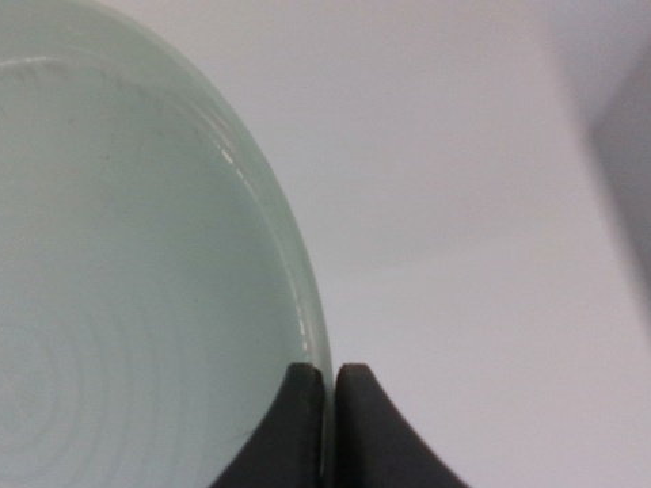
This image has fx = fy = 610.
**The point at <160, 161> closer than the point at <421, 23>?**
Yes.

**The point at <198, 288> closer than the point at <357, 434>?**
No.

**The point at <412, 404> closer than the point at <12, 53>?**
No.

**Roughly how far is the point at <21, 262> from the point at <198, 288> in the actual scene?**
About 4.9 centimeters.

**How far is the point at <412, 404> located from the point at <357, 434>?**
About 19.3 centimeters.

